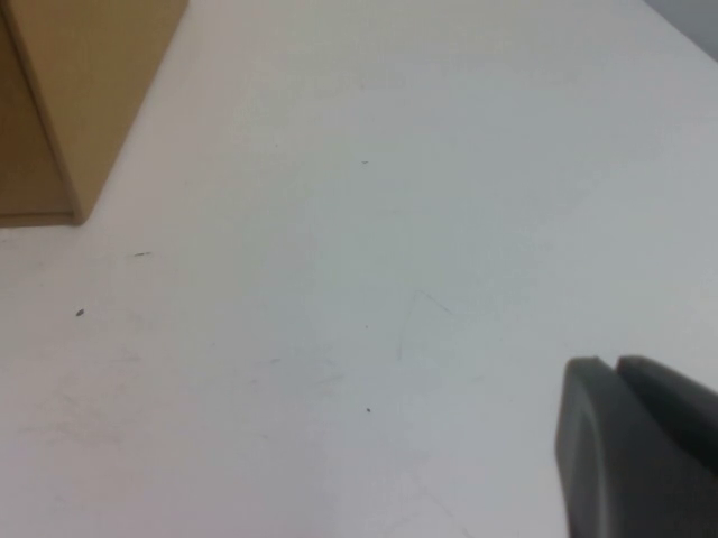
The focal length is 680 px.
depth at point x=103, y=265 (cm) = 35.0
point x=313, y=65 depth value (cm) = 51.7
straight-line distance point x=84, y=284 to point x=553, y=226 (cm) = 24.1
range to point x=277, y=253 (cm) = 35.0
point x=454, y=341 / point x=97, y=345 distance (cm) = 16.0
